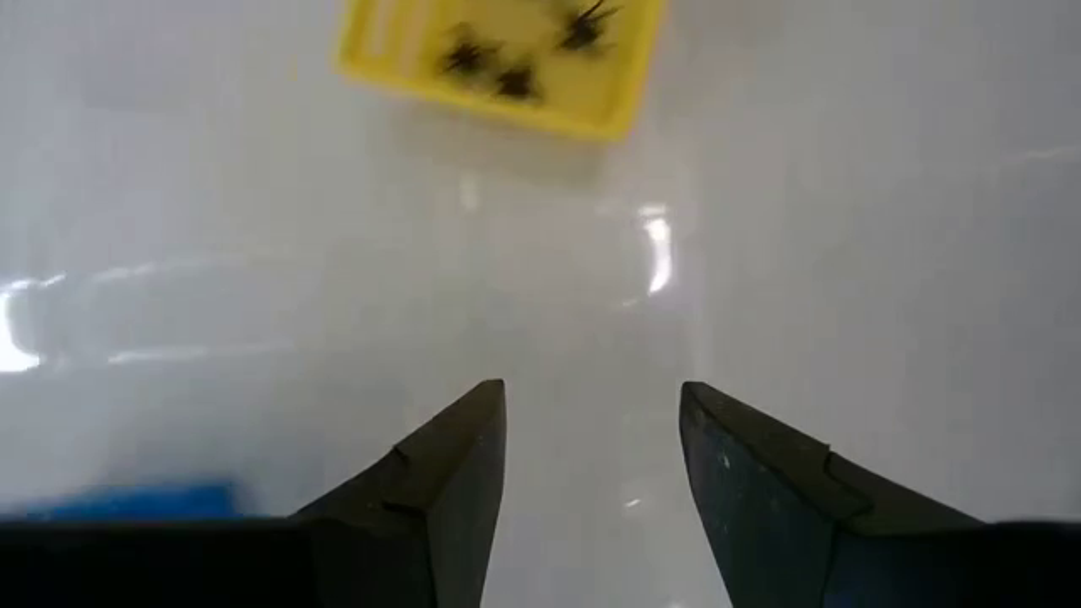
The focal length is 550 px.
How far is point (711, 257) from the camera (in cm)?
25.3
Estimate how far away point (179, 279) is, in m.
0.261
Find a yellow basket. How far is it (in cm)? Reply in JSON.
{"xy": [534, 61], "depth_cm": 25.0}
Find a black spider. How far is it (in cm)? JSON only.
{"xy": [592, 31], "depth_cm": 24.9}
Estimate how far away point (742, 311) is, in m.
0.252
